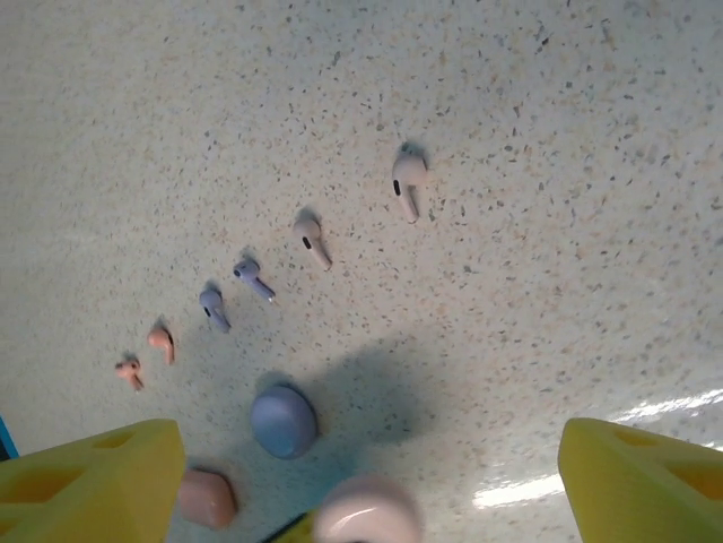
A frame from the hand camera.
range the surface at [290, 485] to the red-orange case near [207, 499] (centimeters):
8
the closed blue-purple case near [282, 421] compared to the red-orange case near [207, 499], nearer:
closed blue-purple case
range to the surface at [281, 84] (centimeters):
25
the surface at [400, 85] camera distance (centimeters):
22
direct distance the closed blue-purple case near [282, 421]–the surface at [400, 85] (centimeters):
21
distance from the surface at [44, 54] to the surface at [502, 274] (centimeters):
41
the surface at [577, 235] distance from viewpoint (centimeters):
19
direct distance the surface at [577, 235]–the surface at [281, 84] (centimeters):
18
